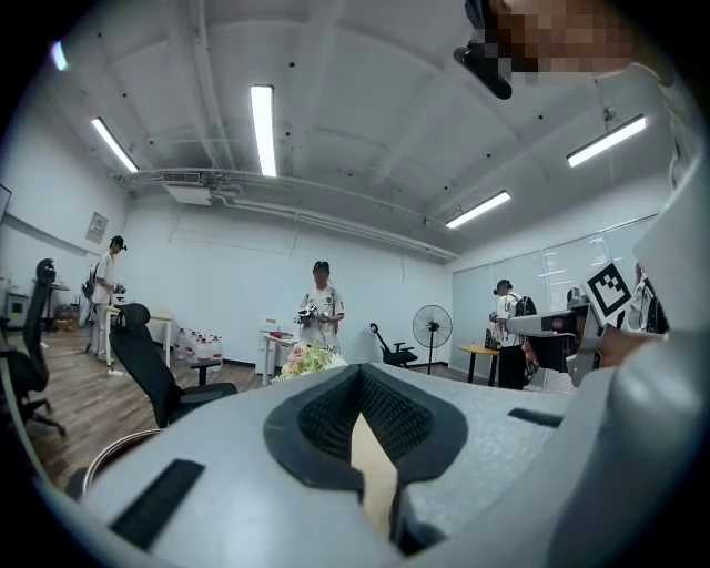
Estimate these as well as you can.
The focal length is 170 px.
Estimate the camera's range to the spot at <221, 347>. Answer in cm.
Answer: 225.7 centimeters
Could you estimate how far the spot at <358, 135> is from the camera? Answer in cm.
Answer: 217.1 centimeters
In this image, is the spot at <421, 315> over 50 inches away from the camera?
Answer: Yep
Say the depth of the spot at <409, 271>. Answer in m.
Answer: 3.912 meters
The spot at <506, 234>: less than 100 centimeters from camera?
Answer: Nope
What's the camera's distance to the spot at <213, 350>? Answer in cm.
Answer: 204.9 centimeters
